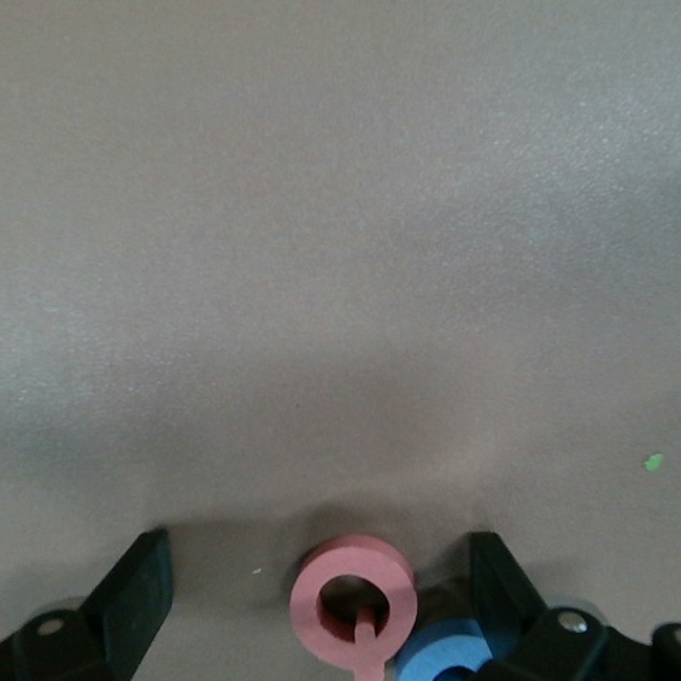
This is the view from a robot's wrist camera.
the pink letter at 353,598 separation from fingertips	21 mm.
